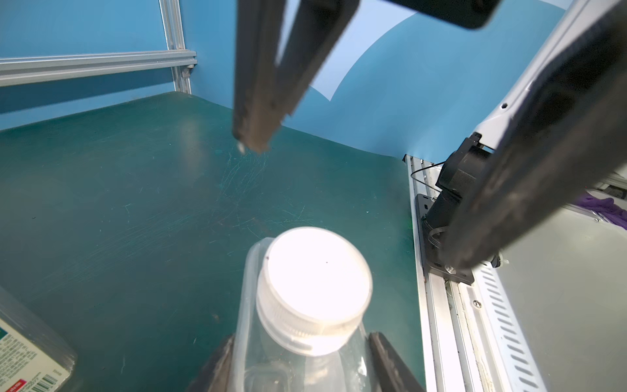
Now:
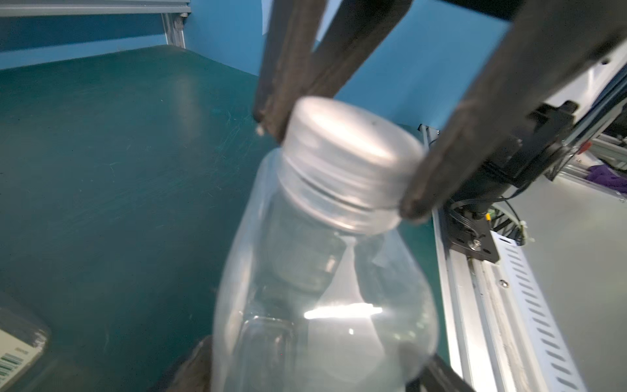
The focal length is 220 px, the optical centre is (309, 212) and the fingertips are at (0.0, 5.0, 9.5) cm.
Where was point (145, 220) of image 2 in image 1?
[156, 255]
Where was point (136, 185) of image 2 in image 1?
[148, 223]
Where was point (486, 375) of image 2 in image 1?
[458, 389]
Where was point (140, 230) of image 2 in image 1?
[151, 265]
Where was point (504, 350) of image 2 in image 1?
[475, 365]
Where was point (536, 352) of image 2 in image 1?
[505, 367]
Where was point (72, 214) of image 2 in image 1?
[92, 252]
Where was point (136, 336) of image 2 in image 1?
[148, 360]
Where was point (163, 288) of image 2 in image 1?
[171, 317]
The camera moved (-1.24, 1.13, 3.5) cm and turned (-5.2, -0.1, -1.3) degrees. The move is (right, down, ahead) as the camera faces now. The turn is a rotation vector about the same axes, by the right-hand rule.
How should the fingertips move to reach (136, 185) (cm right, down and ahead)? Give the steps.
Same point in image 1: (148, 223)
Lens distortion: small, but non-square pixels can throw off triangulation
Depth ≈ 23.7 cm
Right of the camera = (x − centre x) × depth ÷ focal length = (136 − 309) × 23.7 ÷ 220 = -18.6 cm
Down from the camera = (y − centre y) × depth ÷ focal length = (185 − 212) × 23.7 ÷ 220 = -2.9 cm
From the fingertips = (right, down, depth) − fingertips = (-18.6, -2.9, 23.7) − (0.0, 5.0, 9.5) = (-18.6, -7.9, 14.2) cm
Between the fingers? no
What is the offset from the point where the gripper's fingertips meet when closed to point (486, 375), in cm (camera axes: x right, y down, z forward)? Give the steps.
Same point in image 1: (458, 389)
Lens distortion: small
Corrected for the turn = (458, 389) rotated by (5.2, 0.1, 1.3) degrees = (445, 361)
Shift in x = 445 − 486 = -41 px
Pixels from centre = 445 − 309 = 136 px
Depth = (focal length × move right − pixels from centre × move ahead) ÷ shift = (220 × (-1.24) − 136 × 3.5) ÷ (-41) = (-272.8 − 476) ÷ (-41) = -748.8 ÷ (-41) = 18.3 cm
Right of the camera ≈ 14.9 cm
Down from the camera ≈ 12.6 cm
From the fingertips = (right, down, depth) − fingertips = (14.9, 12.6, 18.3) − (0.0, 5.0, 9.5) = (14.9, 7.6, 8.8) cm
Between the fingers? no
